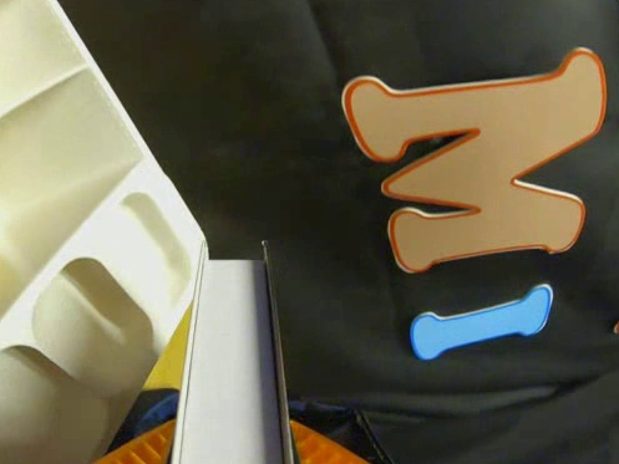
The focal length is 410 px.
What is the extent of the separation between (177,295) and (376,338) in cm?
51.6

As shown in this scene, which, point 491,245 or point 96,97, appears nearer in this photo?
point 96,97

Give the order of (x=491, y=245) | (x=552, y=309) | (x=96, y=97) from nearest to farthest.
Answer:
(x=96, y=97)
(x=491, y=245)
(x=552, y=309)

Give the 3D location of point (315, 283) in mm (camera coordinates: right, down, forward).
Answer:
(10, 87, 597)

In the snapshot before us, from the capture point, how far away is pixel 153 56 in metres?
0.375

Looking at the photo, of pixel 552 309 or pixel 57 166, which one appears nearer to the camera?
pixel 57 166

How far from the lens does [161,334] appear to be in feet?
0.763

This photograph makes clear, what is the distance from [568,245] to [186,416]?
2.005 ft

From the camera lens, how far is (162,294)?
24.5 centimetres

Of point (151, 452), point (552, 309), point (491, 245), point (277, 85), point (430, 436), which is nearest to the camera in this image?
point (151, 452)

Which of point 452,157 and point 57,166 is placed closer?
point 57,166

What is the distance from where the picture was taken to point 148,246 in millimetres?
245

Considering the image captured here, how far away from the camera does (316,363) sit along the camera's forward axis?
0.761 m

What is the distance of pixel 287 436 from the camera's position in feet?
0.358

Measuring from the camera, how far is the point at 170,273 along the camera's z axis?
259mm

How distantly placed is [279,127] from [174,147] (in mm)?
134

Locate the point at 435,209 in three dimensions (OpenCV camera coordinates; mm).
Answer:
(159, -33, 485)

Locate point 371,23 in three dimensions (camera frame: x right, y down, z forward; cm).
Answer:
(6.8, -22.5, 33.0)

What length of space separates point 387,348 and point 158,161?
0.550 metres

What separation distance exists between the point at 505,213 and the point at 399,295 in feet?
0.734

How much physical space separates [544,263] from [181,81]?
1.935 feet

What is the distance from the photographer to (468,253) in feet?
1.765

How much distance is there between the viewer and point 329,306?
25.01 inches
